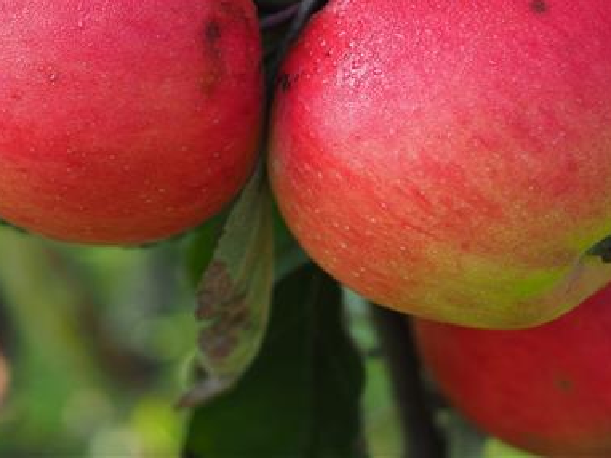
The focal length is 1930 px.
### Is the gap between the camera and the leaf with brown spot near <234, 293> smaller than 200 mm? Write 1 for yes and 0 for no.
0

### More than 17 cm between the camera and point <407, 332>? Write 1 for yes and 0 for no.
1

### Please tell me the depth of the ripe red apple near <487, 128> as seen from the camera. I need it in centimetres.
31.5 cm, roughly.

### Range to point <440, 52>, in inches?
Looks like 12.6 in.

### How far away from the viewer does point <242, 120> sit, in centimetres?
33.6 cm from the camera.

